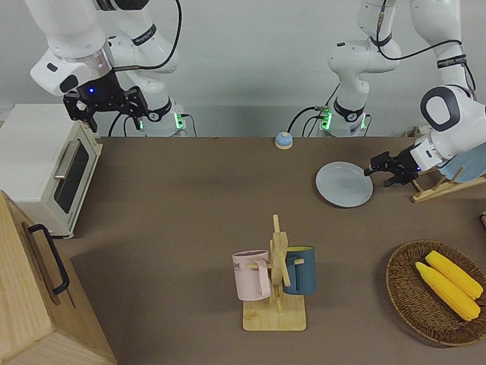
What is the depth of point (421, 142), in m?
0.886
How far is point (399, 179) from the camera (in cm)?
102.0
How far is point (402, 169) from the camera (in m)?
0.986
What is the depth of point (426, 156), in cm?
86.6
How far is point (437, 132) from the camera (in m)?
0.866
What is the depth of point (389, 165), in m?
0.980
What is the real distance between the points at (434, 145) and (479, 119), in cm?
11.4
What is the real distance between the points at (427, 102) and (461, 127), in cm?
10.2
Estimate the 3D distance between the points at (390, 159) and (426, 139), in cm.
10.8
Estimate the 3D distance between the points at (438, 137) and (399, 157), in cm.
11.8
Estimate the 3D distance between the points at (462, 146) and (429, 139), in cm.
7.9
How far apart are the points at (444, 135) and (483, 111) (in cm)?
9.6
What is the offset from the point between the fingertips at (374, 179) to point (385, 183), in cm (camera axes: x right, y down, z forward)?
3.9, 1.1, 1.6
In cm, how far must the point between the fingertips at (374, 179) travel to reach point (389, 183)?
4.8
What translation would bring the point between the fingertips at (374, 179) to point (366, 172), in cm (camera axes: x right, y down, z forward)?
-3.6, -1.8, -3.7
